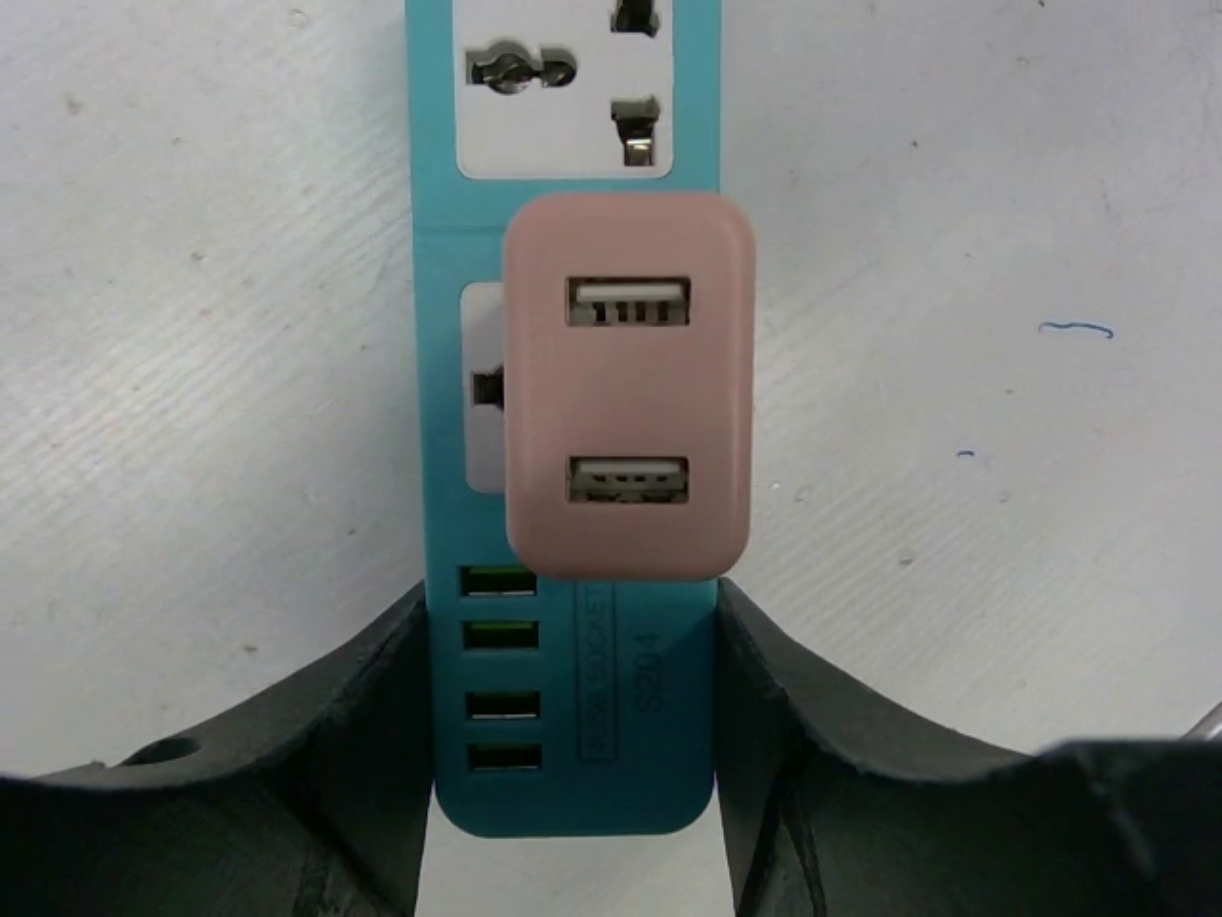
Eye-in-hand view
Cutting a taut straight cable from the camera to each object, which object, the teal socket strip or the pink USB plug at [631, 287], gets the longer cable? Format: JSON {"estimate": "the teal socket strip"}
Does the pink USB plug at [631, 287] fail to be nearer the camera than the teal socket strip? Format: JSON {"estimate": "no"}
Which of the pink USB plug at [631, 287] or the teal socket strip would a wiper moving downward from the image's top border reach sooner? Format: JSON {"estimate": "the pink USB plug"}
